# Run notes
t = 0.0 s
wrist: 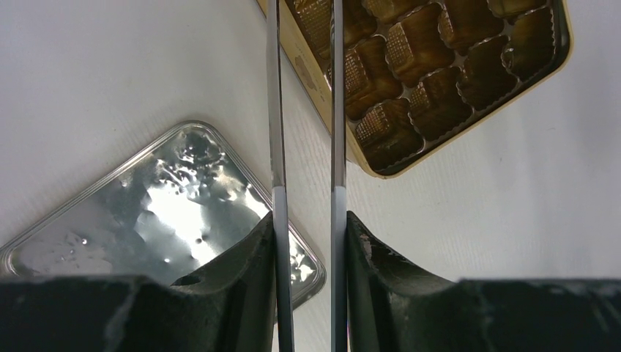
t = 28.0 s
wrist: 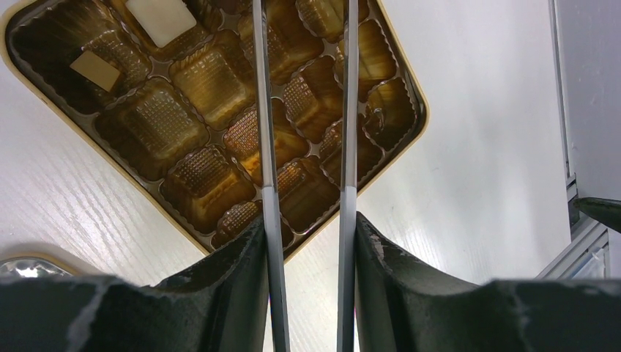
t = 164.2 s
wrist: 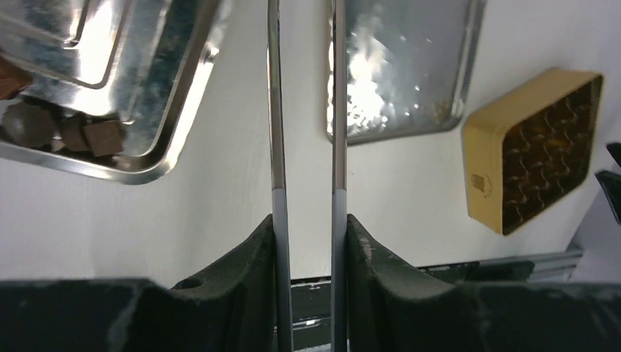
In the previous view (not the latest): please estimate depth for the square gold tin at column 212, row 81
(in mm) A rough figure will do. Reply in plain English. The square gold tin at column 212, row 81 lies at roughly 204 mm from the camera.
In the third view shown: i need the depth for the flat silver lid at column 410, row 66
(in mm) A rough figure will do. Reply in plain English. The flat silver lid at column 410, row 66 appears at a camera distance of 332 mm.
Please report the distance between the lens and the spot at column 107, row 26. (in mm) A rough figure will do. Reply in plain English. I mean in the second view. From where the picture was taken, the spot at column 107, row 26 is about 167 mm away.
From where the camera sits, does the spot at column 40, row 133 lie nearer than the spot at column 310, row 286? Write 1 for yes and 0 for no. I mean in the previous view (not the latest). 1
